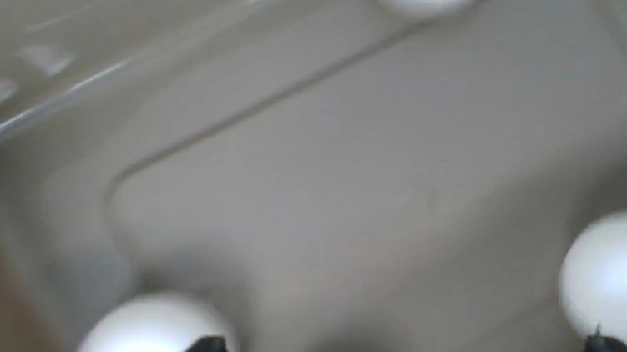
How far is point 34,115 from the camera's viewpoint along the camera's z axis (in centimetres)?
24.5

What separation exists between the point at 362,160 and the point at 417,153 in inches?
0.70

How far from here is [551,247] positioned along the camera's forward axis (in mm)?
231

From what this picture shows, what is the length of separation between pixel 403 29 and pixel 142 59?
0.084 metres

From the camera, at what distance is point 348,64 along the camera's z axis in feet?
0.804

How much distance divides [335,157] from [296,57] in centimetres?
3.5

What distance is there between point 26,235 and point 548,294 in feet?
0.528

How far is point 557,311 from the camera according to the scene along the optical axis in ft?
0.743

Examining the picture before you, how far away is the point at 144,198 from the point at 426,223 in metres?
0.088

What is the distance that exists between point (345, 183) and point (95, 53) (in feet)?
0.281

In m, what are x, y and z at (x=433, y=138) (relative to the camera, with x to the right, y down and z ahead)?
(0.038, -0.012, 0.239)

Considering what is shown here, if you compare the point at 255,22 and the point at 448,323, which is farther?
the point at 255,22

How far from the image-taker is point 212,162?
24.1 centimetres

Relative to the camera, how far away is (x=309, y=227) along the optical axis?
235 mm

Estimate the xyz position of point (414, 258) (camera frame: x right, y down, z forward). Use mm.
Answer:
(31, 26, 232)

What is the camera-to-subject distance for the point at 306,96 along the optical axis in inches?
9.59

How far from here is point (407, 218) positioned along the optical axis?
23.5 centimetres

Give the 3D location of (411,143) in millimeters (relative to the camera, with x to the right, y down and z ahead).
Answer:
(31, -10, 239)

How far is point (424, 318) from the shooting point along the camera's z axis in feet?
0.749
